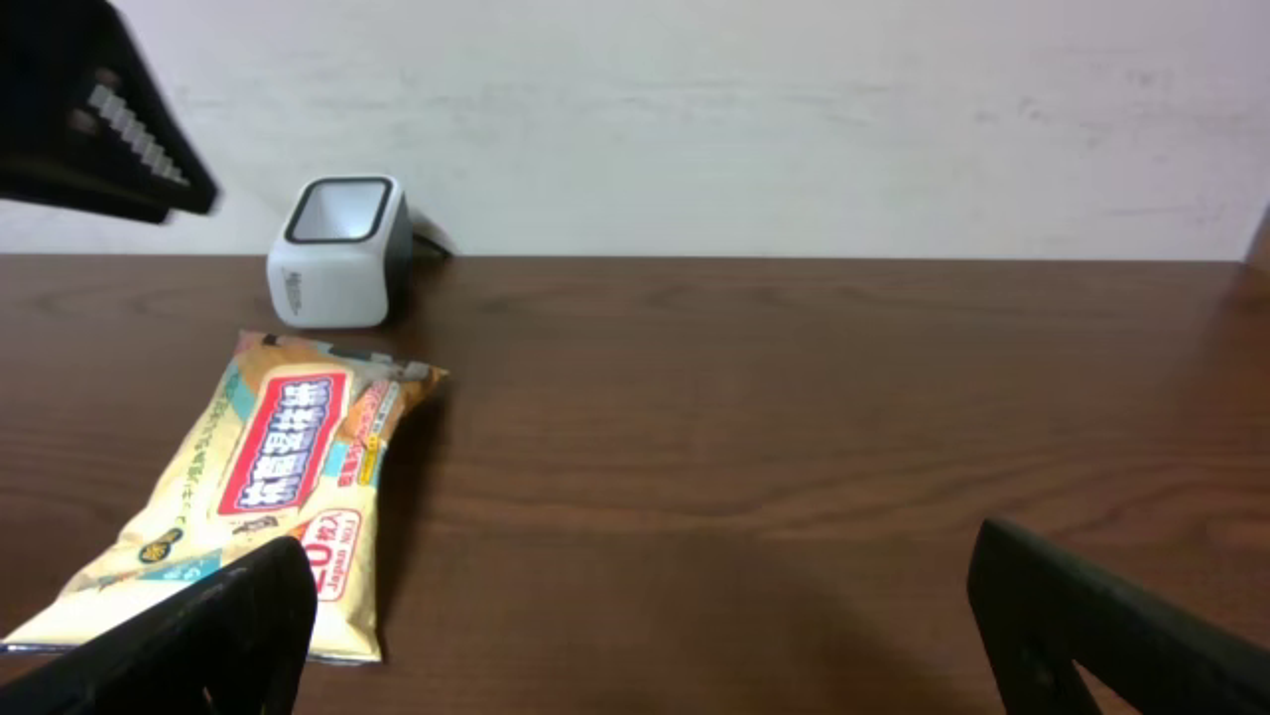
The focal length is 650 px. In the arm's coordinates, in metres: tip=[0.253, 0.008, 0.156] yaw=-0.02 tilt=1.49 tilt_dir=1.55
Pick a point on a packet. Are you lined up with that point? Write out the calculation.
Packet: pixel (270, 475)
Where the gripper would land if it went straight down: below the picture
Gap right in the picture ≈ -0.172 m
Gap up in the picture ≈ 0.168 m
Picture right, in the arm's axes = (cos(yaw), sin(yaw)) = (cos(-0.02), sin(-0.02)) = (1.000, -0.020)
Picture up, in the arm's axes = (-sin(yaw), cos(yaw)) = (0.020, 1.000)
Move = gap right * picture right + gap up * picture up = -0.172 * (1.000, -0.020) + 0.168 * (0.020, 1.000) = (-0.169, 0.171) m
New position = tip + move = (0.253, 0.008) + (-0.169, 0.171) = (0.084, 0.179) m
Length of the move = sqrt((-0.169)^2 + 0.171^2) = 0.240 m
Lined up (within 0.02 m)? 0.240 >= 0.02, so no
